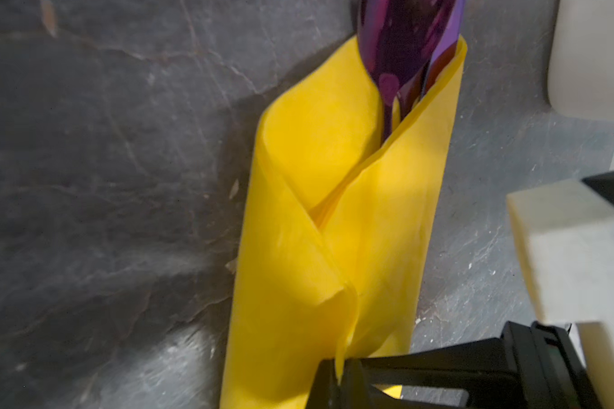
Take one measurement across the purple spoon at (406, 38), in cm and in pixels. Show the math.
Real span: about 3.1 cm
Edges: (357, 28), (437, 45)
Apparent span = sqrt((437 - 357)^2 + (45 - 28)^2) = 82 px
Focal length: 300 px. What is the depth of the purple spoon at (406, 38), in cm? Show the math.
Depth = focal length * real span / apparent span = 300 * 3.1 / 82 = 11.3 cm
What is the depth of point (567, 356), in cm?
12.7
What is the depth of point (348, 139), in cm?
11.8
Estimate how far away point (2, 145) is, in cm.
6.3
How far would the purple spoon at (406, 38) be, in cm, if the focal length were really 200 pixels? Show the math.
Depth = focal length * real span / apparent span = 200 * 3.1 / 82 = 7.6 cm
